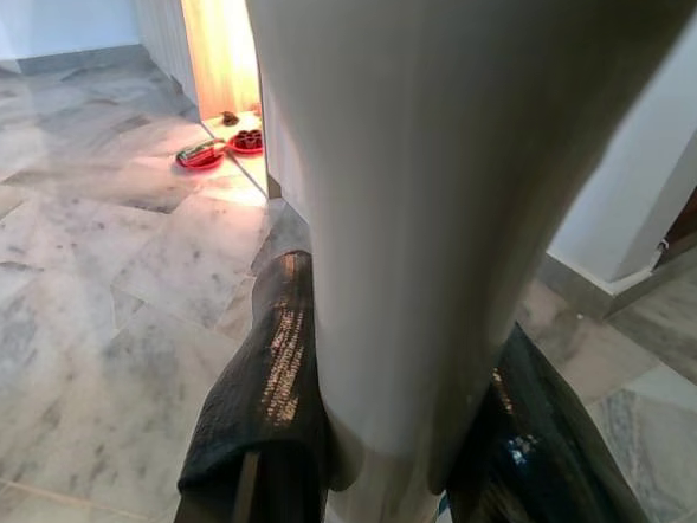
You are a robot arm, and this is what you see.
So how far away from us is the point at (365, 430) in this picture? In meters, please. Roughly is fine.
I'd estimate 0.06 m.

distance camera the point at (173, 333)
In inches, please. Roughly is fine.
About 40 in from the camera.

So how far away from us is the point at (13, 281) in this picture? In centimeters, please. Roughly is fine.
It's roughly 113 cm from the lens.

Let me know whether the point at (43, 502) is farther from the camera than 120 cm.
No.

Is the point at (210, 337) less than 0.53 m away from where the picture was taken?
No.

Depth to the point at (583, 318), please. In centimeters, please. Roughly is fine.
The depth is 110 cm.

